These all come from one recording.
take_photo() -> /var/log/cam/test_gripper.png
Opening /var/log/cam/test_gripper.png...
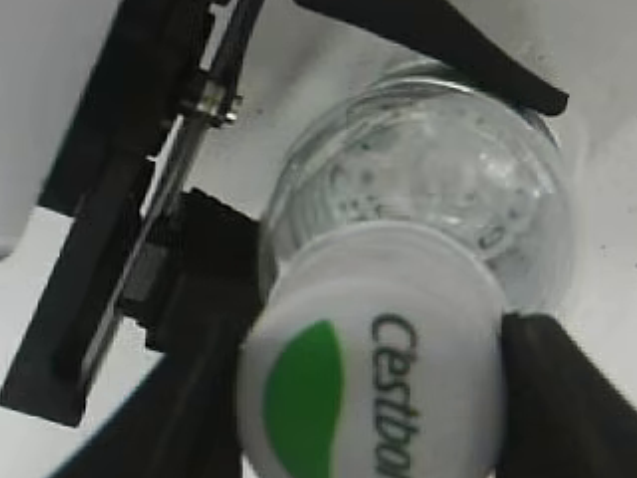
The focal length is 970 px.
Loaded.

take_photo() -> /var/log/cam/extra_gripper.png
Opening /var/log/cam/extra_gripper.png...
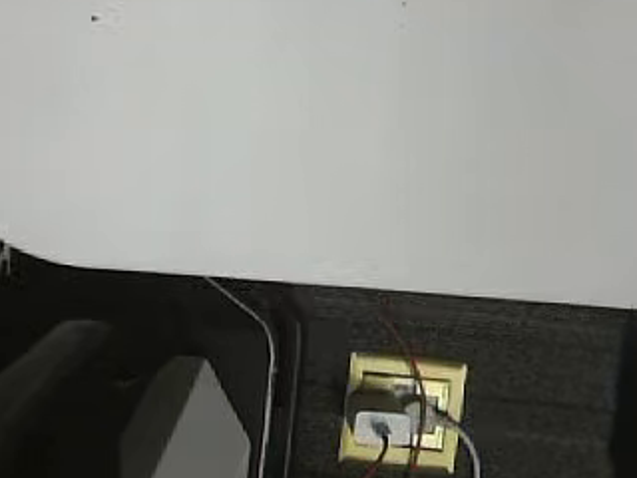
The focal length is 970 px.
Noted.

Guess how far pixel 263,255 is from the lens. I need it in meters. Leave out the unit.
0.272
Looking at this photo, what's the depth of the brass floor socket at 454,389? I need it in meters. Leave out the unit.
1.298
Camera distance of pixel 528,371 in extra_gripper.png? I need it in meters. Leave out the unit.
1.290
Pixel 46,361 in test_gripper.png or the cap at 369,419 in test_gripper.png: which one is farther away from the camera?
pixel 46,361 in test_gripper.png
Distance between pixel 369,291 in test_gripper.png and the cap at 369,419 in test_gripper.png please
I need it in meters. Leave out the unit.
0.013
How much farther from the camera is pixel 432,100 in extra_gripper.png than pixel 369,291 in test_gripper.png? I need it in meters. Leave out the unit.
0.165
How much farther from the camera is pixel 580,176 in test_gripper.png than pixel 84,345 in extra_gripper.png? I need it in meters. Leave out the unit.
0.159
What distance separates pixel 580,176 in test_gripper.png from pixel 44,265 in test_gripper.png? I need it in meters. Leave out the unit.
0.165
